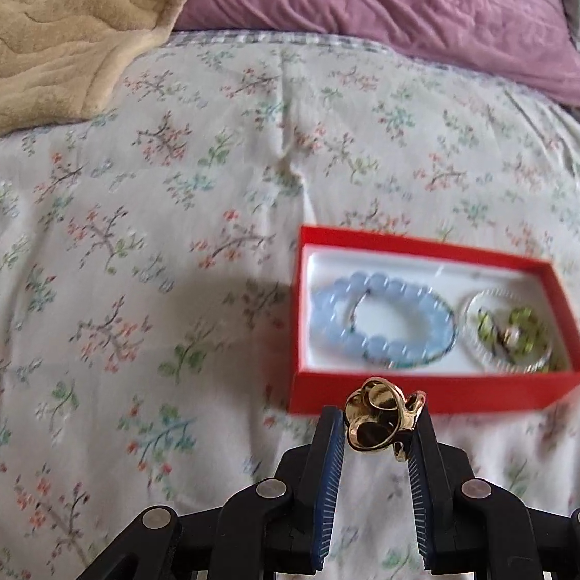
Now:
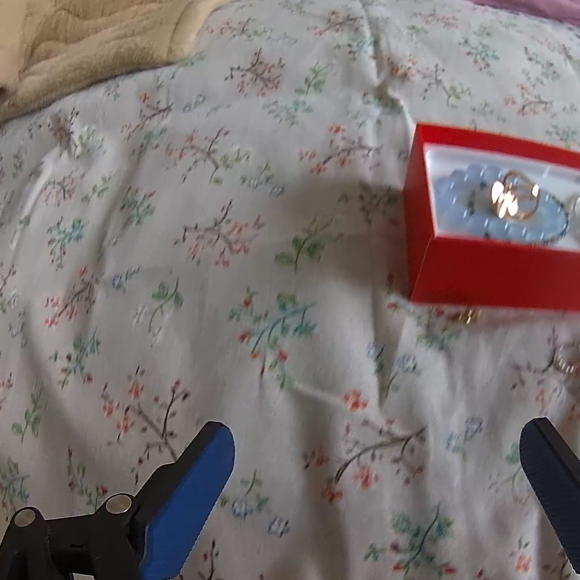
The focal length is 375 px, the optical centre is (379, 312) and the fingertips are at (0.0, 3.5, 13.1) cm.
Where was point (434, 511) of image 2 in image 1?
out of view
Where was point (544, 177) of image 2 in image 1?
[437, 276]
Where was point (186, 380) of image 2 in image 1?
[86, 483]
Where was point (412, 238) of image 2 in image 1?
[290, 351]
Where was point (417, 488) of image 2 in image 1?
out of view
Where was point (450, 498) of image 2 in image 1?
out of view
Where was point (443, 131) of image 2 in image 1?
[329, 232]
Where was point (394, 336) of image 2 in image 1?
[270, 451]
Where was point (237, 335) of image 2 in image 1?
[126, 444]
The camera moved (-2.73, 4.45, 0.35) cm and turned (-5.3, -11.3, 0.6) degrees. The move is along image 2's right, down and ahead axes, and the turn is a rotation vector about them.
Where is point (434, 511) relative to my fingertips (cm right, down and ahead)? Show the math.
In image 1: out of view, so can't triangulate
Depth by eye ≈ 15.5 cm
Right of the camera ≈ 2.5 cm
Down from the camera ≈ 9.2 cm
From the fingertips = (right, down, depth) - fingertips = (2.5, 9.2, 15.5) - (0.0, 3.5, 13.1) = (2.5, 5.7, 2.4) cm
Would the fingertips close on that exact spot? no
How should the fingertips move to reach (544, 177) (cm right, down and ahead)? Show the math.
In image 1: (437, 276)
Lens distortion: too large to triangulate
Depth by eye ≈ 22.1 cm
Right of the camera ≈ 11.0 cm
Down from the camera ≈ -9.0 cm
From the fingertips = (right, down, depth) - fingertips = (11.0, -9.0, 22.1) - (0.0, 3.5, 13.1) = (11.0, -12.5, 9.0) cm
Would the fingertips close on that exact spot? no
